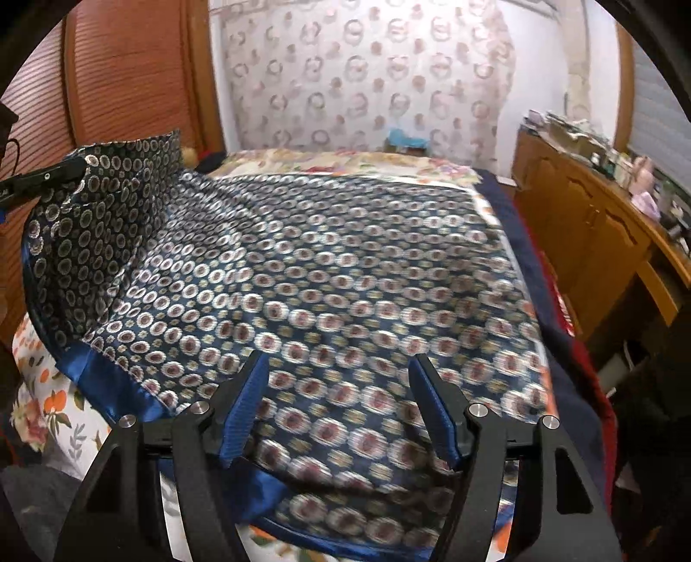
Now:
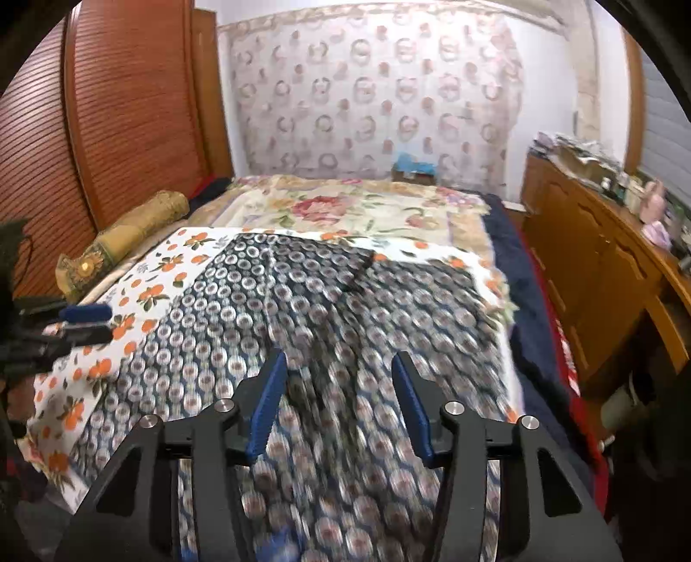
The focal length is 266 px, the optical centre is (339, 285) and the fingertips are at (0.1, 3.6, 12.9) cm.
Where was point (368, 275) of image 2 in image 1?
[378, 192]
